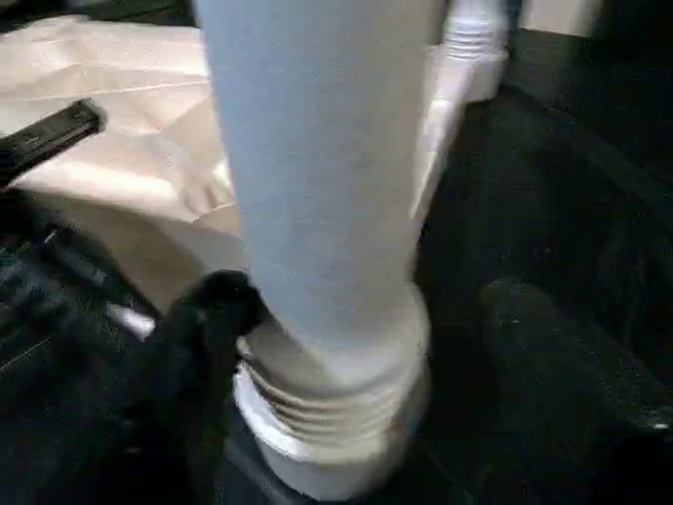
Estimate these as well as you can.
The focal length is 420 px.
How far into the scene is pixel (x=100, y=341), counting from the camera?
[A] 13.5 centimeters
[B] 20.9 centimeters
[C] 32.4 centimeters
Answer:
[B]
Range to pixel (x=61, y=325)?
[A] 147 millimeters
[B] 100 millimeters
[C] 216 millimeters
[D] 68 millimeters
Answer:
[C]
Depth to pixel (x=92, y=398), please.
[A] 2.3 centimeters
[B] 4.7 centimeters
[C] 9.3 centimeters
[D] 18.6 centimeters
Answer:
[D]
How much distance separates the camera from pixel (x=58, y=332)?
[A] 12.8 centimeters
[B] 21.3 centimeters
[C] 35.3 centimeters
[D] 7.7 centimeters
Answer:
[B]
